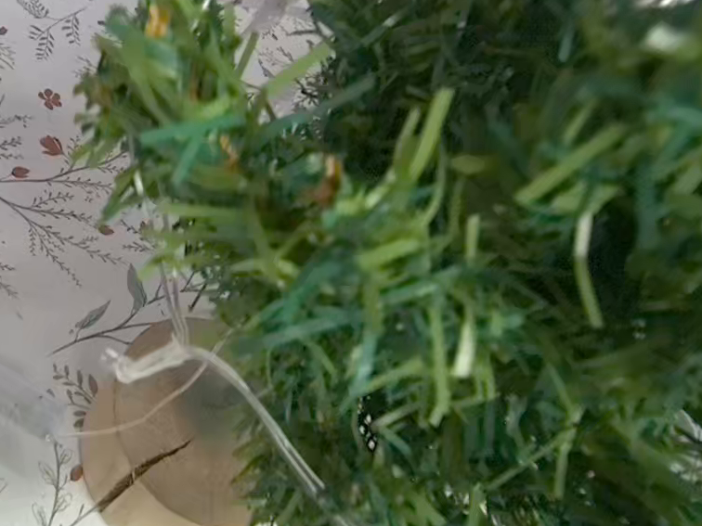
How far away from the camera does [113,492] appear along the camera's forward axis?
0.25 metres

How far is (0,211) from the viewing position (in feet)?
1.02

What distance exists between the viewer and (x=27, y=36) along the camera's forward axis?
1.265 ft

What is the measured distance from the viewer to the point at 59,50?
398 mm

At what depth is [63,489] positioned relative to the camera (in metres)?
0.27
